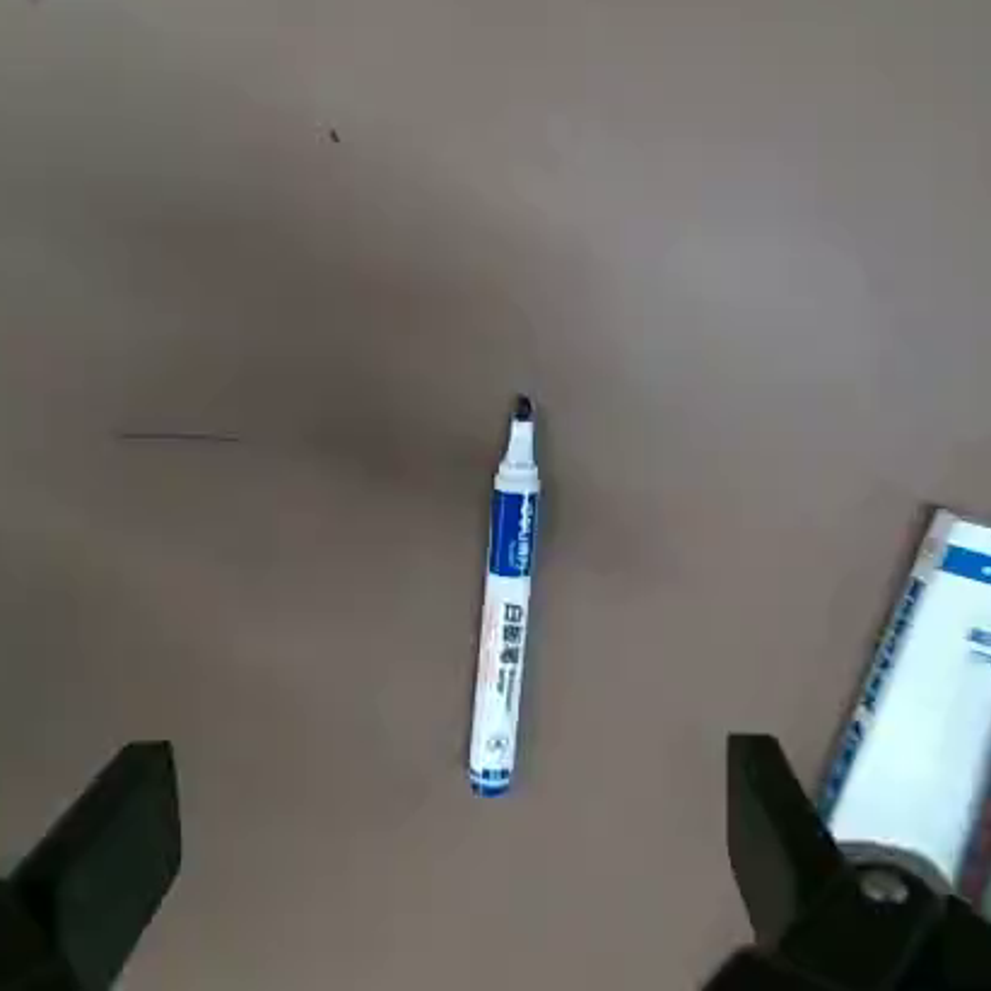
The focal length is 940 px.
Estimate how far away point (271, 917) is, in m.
0.342
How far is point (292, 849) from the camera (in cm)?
33.7
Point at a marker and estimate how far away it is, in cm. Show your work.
Position in the image: (507, 606)
Opposite edges: (488, 797), (524, 396)
Apparent size = sqrt((524 - 488)^2 + (797 - 396)^2) = 403 px
Real size: about 13.9 cm
Depth = focal length * real size / apparent size = 940 * 13.9 / 403 = 32.4 cm
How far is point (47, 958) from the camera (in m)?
0.090
